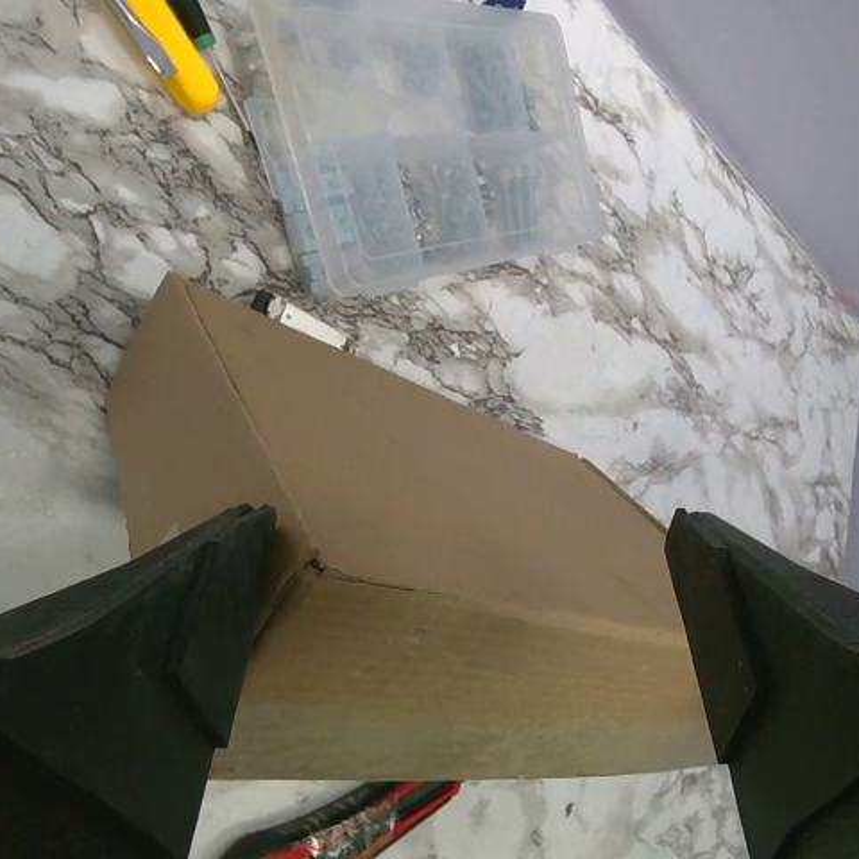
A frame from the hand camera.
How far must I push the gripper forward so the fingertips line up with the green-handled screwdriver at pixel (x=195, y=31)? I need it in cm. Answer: ~24.8 cm
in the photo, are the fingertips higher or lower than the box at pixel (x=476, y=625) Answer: higher
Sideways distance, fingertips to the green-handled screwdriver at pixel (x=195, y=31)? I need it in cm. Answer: 12.8 cm left
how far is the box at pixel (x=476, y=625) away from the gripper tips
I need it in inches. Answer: ~1.4 in
